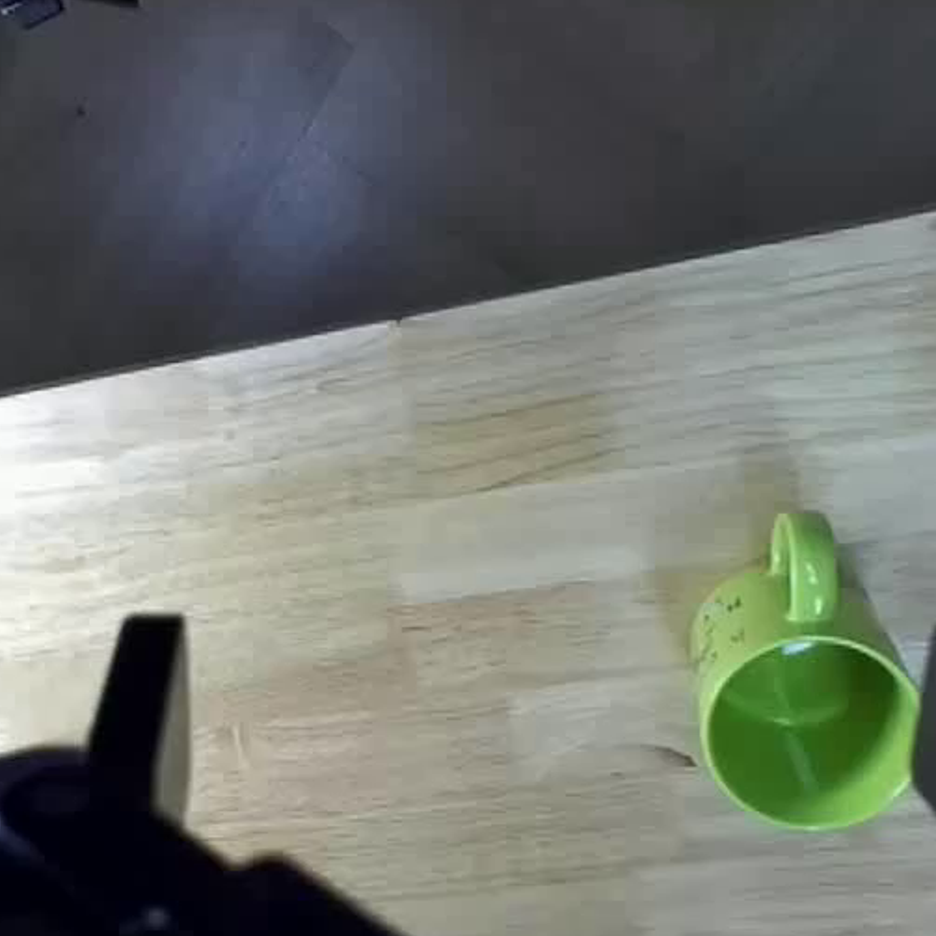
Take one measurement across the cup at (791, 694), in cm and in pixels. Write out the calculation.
Actual span ≈ 11.8 cm
Endpoints: (729, 575), (860, 823)
Span in the image = √((860 - 729)² + (823 - 575)²) = 280 px
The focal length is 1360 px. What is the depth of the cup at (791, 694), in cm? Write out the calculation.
Depth = focal length × actual span / span in the image = 1360 × 11.8 / 280 = 57.3 cm
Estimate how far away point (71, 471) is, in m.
0.684
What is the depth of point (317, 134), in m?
1.337
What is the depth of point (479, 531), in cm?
64.8
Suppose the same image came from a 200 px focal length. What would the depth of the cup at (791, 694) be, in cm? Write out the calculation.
Depth = focal length × actual span / span in the image = 200 × 11.8 / 280 = 8.4 cm
